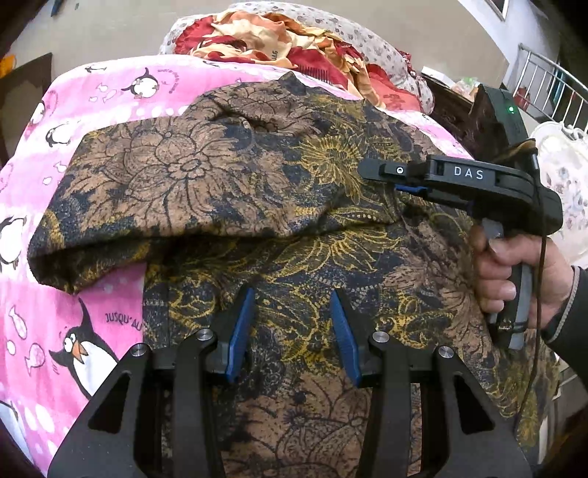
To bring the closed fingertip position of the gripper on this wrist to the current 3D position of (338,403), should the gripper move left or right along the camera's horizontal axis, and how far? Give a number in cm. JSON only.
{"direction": "right", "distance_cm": 2.5}

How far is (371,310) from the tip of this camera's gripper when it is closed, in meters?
0.051

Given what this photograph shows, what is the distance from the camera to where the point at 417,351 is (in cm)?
7.2

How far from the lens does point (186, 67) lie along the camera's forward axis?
206 mm

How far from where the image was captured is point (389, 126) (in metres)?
0.289

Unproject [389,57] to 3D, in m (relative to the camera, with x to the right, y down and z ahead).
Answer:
(0.473, -0.883, 0.759)

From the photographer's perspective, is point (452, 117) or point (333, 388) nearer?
point (333, 388)

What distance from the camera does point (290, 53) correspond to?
1.835 ft

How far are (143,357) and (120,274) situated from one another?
0.209 feet

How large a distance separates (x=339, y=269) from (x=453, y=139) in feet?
2.154

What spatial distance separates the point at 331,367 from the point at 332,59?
0.909 metres

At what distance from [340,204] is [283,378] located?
12.4 centimetres

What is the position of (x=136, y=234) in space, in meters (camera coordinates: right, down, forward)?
(-0.077, -0.003, 0.095)

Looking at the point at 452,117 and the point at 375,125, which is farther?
the point at 452,117

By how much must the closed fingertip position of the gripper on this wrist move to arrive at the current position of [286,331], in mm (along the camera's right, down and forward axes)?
(-3, 14, -17)

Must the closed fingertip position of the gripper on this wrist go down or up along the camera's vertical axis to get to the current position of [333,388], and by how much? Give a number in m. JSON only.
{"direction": "down", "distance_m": 0.043}

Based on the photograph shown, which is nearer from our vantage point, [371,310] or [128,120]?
[371,310]

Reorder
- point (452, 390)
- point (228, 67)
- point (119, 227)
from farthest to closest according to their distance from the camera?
point (228, 67) > point (119, 227) > point (452, 390)

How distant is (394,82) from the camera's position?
838 millimetres

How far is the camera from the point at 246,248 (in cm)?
13.6

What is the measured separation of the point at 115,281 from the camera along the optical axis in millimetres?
98

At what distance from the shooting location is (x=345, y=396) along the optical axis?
98 mm

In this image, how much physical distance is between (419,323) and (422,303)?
0.055 feet

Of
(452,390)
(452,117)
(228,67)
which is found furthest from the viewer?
(452,117)

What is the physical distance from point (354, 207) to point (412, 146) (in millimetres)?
208

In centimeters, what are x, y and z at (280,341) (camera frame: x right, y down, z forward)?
(-0.6, 5.2, 11.0)

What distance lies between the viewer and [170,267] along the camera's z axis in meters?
0.117
